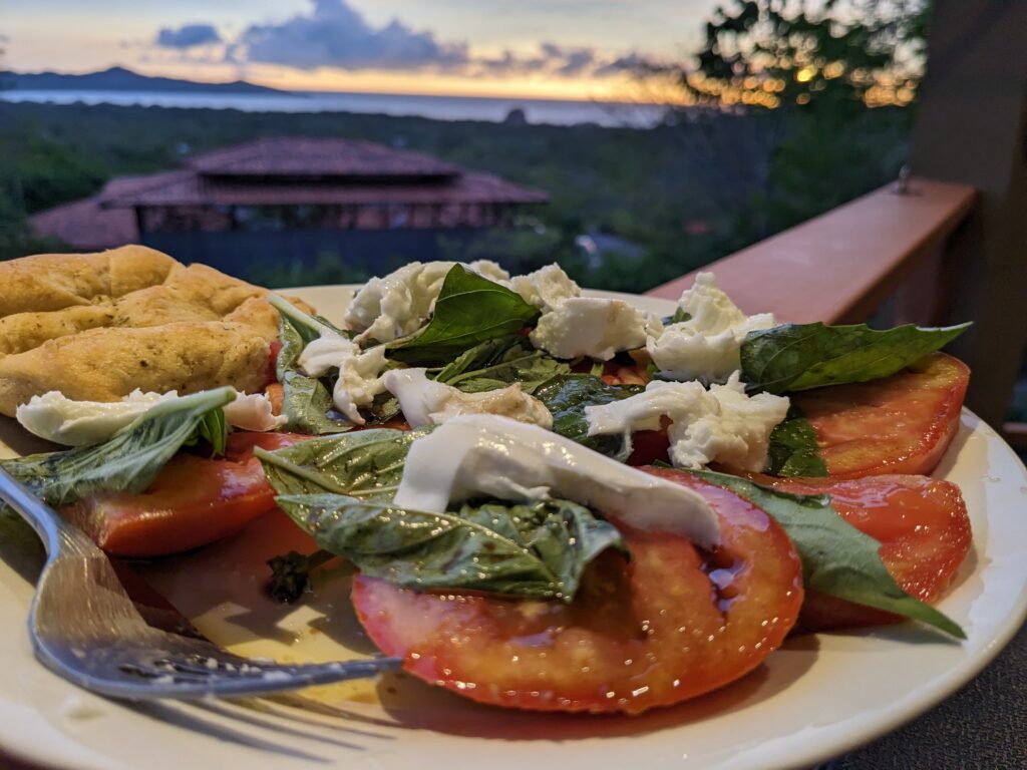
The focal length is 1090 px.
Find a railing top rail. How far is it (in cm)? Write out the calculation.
Position in the image: (839, 255)
Endpoints: (651, 295), (972, 206)
Apparent size = sqrt((972 - 651)^2 + (295 - 206)^2) = 333 px
Physical size: about 30.0 cm
Distance from the camera = focal length * physical size / apparent size = 1090 * 30.0 / 333 = 98.2 cm
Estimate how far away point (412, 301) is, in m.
0.592
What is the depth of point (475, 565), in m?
0.410
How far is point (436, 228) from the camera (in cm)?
112.5
